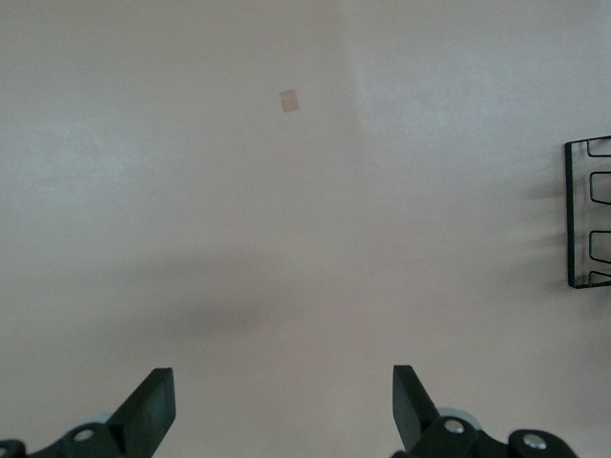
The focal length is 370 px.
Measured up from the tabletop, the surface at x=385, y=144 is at 0 cm.
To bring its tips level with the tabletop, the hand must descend 41 cm.
